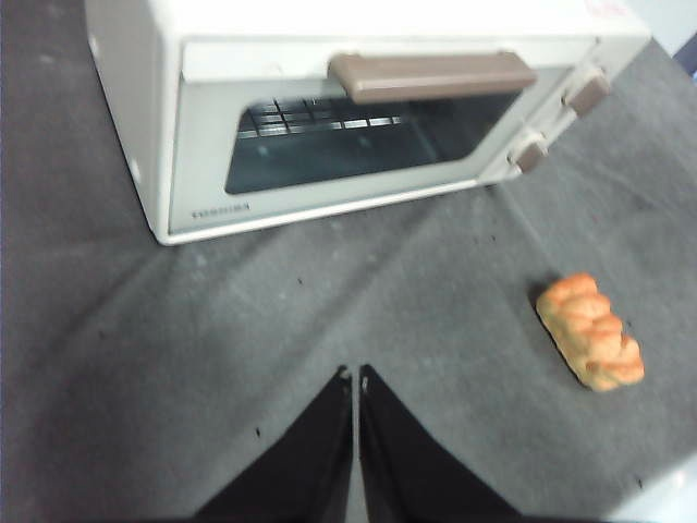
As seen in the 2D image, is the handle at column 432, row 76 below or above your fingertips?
above
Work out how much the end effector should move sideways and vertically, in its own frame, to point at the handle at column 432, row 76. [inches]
1.6 in to the right, 2.8 in up
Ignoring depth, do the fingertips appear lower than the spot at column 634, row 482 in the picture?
no
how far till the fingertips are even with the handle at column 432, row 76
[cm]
roughly 17.0 cm
